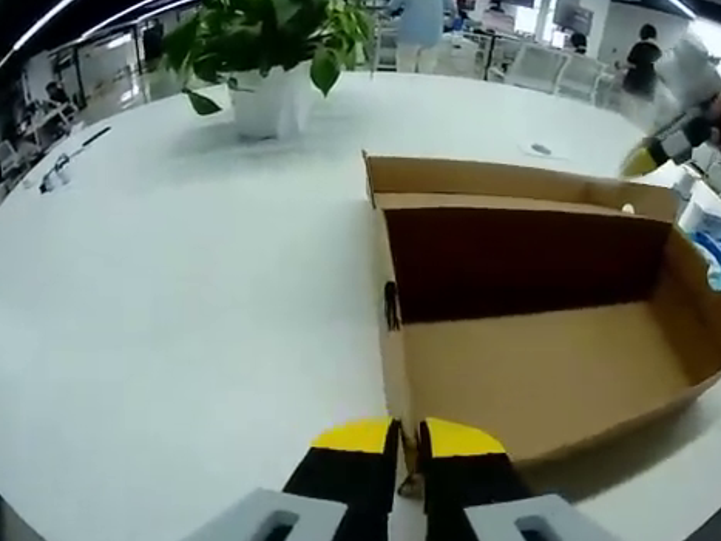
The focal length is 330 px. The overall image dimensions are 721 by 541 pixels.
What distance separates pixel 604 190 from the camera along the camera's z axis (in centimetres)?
31.3

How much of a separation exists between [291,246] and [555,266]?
24.3 centimetres

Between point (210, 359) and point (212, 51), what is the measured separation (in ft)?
1.309

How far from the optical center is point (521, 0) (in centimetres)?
201.1

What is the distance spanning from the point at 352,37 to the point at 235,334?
46.4 cm

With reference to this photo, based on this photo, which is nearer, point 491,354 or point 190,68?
point 491,354

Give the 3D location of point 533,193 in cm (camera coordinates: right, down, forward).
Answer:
(20.8, -9.4, 34.8)

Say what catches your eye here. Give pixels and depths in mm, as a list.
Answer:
- potted plant [272, 36]: 347 mm
- brown cardboard shoe box [550, 360]: 212 mm
- white table [164, 314]: 258 mm

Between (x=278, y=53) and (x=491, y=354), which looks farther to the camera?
(x=278, y=53)

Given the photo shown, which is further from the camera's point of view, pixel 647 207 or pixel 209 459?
pixel 647 207

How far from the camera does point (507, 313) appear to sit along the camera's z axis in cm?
24.6

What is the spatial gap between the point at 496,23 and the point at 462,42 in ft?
1.691

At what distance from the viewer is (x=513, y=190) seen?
13.65 inches

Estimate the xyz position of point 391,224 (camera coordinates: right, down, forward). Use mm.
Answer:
(19, -28, 202)

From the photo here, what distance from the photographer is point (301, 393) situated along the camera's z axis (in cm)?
21.1

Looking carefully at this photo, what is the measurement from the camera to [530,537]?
44 mm

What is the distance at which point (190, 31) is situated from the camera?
0.984ft

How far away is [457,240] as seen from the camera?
0.700 ft
